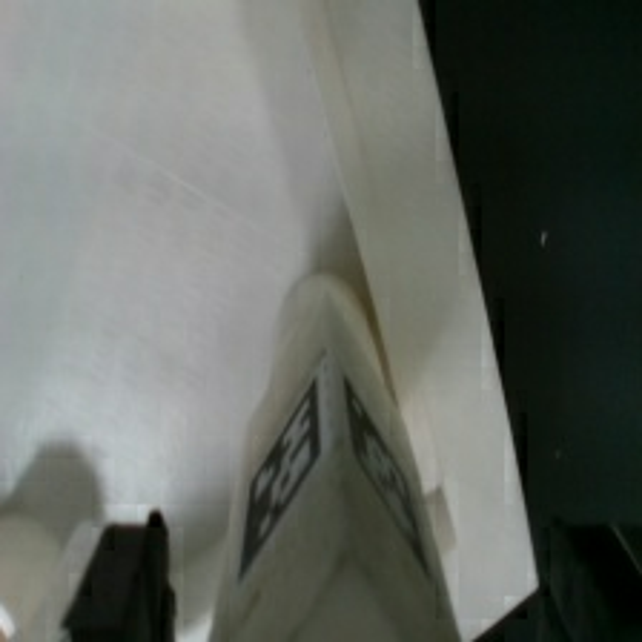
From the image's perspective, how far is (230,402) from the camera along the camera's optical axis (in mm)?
153

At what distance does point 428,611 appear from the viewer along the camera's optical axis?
7.2 centimetres

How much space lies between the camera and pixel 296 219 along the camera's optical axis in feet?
0.48

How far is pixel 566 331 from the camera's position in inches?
6.12

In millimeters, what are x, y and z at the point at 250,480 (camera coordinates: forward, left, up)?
(100, 17, -21)

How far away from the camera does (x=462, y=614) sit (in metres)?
0.14

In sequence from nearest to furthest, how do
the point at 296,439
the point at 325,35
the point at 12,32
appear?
the point at 296,439 → the point at 325,35 → the point at 12,32

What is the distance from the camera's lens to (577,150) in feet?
0.48

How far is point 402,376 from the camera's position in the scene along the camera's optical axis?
0.13m

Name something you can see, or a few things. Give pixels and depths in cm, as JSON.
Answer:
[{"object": "leg", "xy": [331, 460], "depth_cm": 7.3}]

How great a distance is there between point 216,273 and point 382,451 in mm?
75

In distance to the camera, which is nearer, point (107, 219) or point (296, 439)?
point (296, 439)

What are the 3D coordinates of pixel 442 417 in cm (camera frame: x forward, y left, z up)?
(12.9, -3.3, -1.6)

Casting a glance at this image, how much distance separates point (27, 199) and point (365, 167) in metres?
0.10

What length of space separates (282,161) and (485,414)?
7.4 cm

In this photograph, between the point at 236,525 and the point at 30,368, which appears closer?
the point at 236,525

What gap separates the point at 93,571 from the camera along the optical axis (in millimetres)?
72

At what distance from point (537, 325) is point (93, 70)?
0.489ft
